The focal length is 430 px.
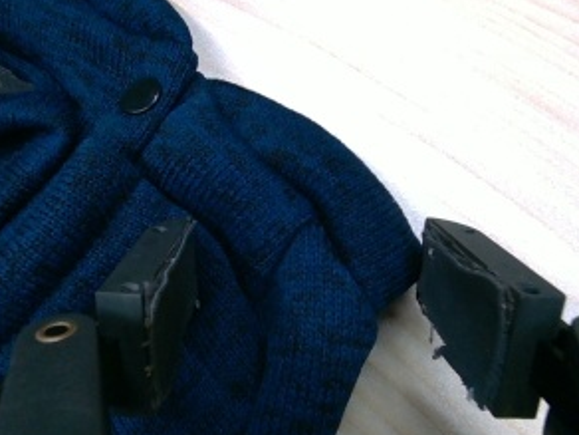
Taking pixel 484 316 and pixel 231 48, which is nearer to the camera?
pixel 484 316

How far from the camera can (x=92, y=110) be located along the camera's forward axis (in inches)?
4.44

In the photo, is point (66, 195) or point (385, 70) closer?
point (66, 195)

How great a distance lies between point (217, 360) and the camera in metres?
0.09

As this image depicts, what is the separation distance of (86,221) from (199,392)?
49 millimetres

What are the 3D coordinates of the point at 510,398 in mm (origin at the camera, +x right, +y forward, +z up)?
(35, 70, -29)

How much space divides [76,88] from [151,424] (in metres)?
0.09

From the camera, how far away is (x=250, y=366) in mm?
96

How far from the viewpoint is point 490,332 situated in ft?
0.23

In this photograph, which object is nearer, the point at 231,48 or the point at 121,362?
the point at 121,362

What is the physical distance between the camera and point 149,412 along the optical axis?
6.4cm

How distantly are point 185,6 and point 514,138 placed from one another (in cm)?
11.8

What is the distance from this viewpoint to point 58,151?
0.11 m

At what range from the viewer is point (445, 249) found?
83mm

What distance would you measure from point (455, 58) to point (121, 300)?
126 millimetres

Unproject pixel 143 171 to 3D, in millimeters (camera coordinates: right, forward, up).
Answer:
(-37, 108, 12)

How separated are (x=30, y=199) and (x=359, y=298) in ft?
0.27

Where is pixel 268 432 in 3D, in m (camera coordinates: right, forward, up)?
(-0.004, 0.088, -0.044)

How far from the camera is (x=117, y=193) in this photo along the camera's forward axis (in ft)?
0.35

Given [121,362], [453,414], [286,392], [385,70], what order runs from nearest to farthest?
1. [121,362]
2. [286,392]
3. [453,414]
4. [385,70]

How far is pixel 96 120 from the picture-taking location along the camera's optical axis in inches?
4.38

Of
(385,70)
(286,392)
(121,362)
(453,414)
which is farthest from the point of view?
(385,70)

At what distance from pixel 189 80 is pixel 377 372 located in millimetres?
92
